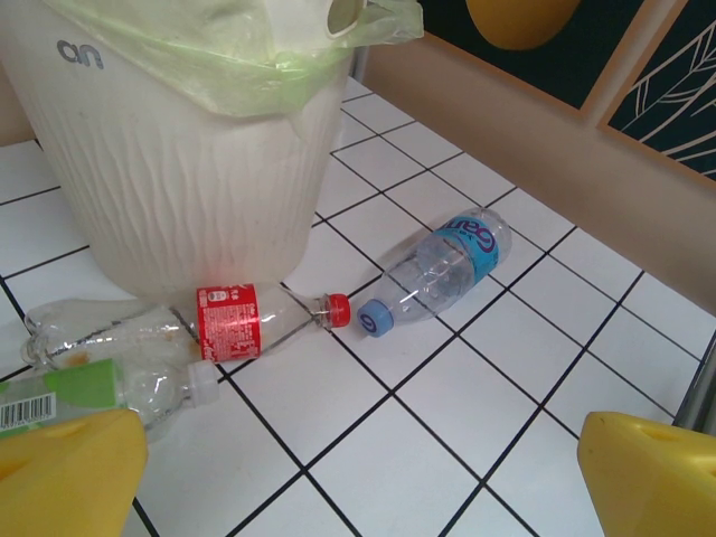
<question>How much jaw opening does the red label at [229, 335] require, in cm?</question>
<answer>4.5 cm</answer>
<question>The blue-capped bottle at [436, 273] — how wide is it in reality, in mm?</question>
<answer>71 mm</answer>
